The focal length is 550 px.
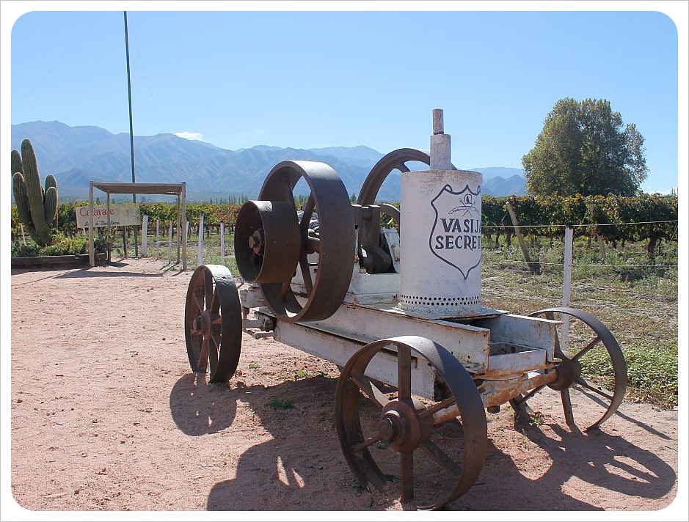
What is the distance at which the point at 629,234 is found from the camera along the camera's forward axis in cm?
1528

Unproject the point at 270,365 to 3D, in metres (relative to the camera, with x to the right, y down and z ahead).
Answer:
(-0.81, 1.14, 5.96)

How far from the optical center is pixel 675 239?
15.2 m

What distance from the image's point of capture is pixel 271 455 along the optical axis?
371 cm

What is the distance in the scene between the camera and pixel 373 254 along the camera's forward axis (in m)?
4.46

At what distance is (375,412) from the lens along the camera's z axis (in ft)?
15.0

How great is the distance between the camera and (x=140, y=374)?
548cm

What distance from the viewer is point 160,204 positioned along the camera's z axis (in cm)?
3506

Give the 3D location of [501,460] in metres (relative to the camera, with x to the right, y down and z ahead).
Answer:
(1.05, 1.34, 3.67)

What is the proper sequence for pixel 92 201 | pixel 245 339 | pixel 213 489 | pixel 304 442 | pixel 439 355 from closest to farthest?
pixel 439 355 < pixel 213 489 < pixel 304 442 < pixel 245 339 < pixel 92 201

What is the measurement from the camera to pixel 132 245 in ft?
80.8

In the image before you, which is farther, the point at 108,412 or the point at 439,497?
the point at 108,412

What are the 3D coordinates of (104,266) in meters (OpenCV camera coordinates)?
(-6.57, 0.15, 14.98)

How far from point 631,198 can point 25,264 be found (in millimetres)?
17417

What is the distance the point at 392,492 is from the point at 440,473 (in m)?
0.41

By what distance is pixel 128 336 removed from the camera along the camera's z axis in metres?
7.00

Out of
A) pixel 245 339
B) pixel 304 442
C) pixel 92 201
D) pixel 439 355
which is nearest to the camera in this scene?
pixel 439 355

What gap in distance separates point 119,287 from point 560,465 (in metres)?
9.70

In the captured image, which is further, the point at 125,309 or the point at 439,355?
the point at 125,309

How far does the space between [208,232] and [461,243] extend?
102 feet

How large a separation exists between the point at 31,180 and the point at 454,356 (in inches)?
736

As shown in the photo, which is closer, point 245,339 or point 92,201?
point 245,339

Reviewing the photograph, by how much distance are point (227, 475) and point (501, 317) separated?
6.86ft
